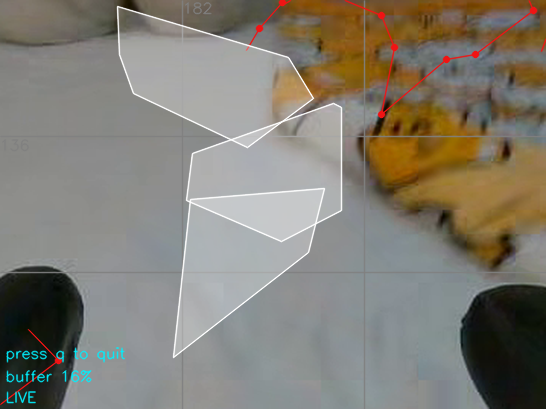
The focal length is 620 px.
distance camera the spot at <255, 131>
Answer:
That's 663 millimeters.
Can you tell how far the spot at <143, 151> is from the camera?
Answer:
Estimated at 619 millimeters.
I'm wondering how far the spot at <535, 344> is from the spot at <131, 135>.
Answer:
roughly 613 millimeters
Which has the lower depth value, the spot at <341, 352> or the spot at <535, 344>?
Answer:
The spot at <535, 344>, I think.
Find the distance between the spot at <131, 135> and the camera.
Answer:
660 millimeters, roughly.
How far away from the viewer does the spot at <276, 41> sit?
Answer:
1014 millimeters.
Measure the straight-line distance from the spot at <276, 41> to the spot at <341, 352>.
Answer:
Around 759 millimeters.
